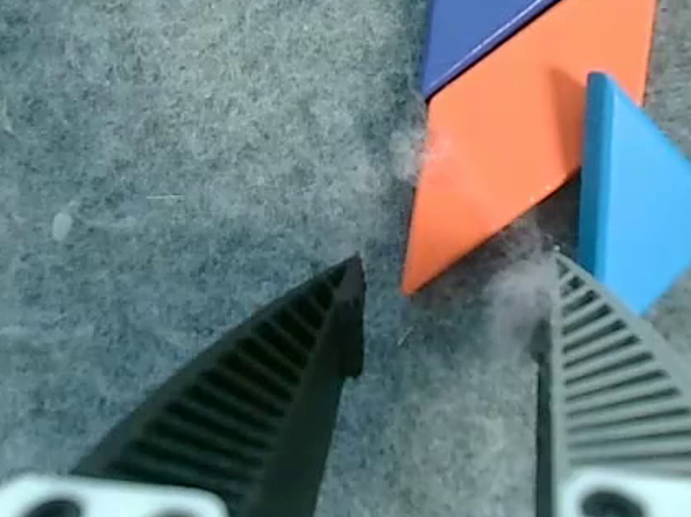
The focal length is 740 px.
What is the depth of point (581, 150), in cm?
12.3
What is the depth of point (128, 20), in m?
0.150
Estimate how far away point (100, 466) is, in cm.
8.3
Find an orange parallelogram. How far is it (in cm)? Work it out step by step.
Position in the image: (504, 125)
Endpoints: (489, 55), (575, 169)
Span in the image = √((575 − 489)² + (169 − 55)²) = 143 px
Physical span ≈ 2.4 cm
Distance = focal length × physical span ÷ span in the image = 740 × 2.4 ÷ 143 = 12.4 cm
